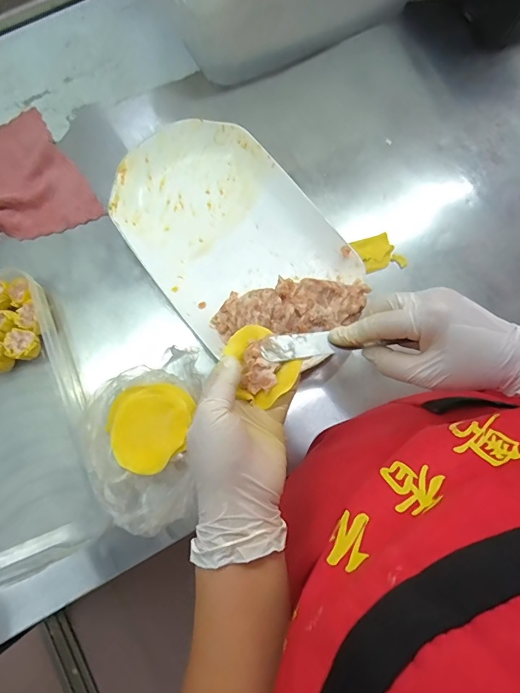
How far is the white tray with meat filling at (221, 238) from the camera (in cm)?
48.3
